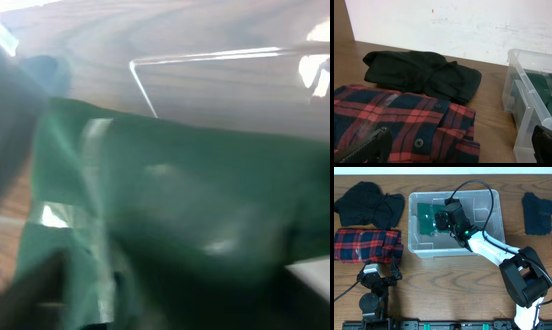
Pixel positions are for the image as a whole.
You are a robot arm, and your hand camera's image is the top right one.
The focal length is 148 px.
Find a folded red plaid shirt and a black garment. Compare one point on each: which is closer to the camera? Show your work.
Folded red plaid shirt: at (380, 118), depth ~ 22.1 cm
Black garment: at (421, 74), depth ~ 34.8 cm
Compare the depths: 22.1 < 34.8
Closer: folded red plaid shirt
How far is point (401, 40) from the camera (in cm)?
61.1
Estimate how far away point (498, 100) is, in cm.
40.4
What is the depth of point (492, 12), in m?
0.51
